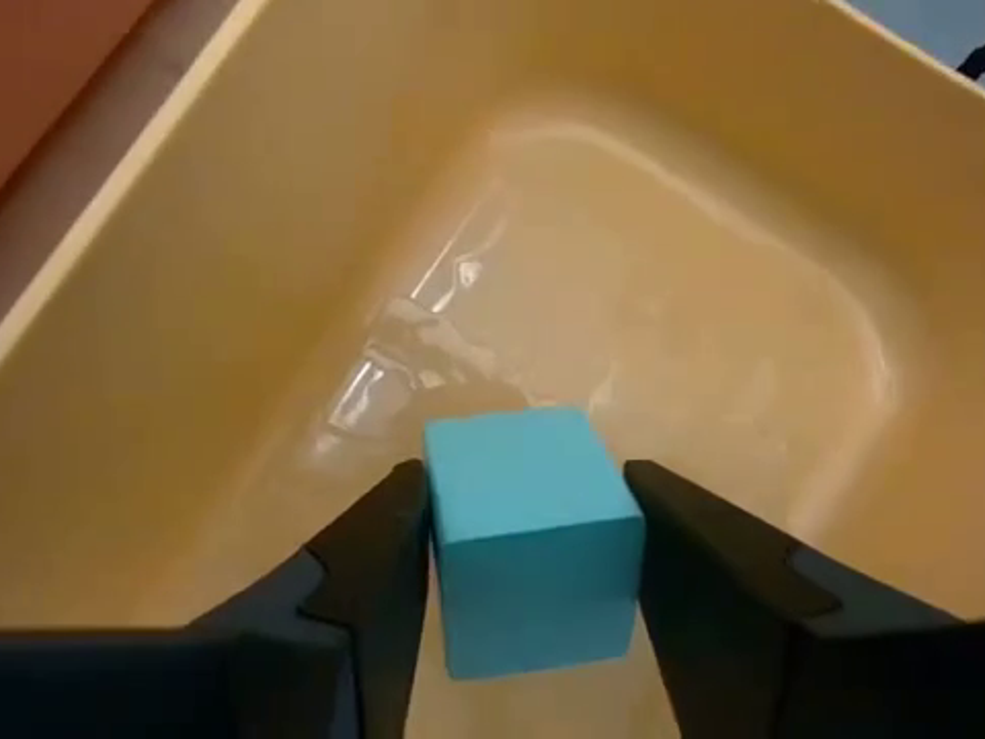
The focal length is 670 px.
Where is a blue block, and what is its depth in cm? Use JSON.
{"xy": [536, 512], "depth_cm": 9.1}
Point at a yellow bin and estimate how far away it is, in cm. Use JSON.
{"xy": [674, 214], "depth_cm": 15.2}
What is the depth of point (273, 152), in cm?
9.1
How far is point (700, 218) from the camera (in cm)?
15.2
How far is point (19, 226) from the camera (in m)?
0.155
